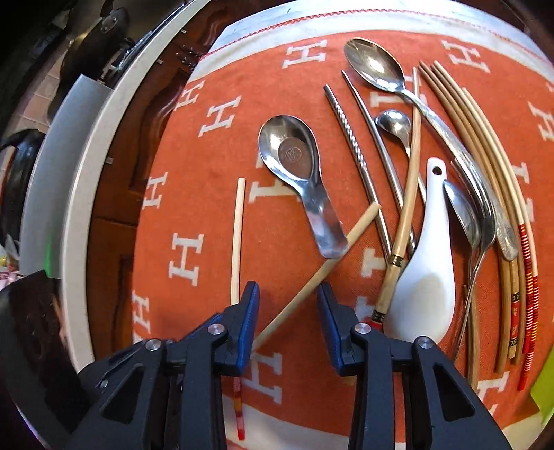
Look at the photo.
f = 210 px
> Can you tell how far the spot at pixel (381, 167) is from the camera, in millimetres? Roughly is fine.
123mm
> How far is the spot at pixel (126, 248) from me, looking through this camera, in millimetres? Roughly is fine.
283mm
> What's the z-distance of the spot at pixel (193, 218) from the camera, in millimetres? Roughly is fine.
184mm
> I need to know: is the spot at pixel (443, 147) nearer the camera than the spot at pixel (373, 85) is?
yes
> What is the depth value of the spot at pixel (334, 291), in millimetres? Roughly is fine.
124mm
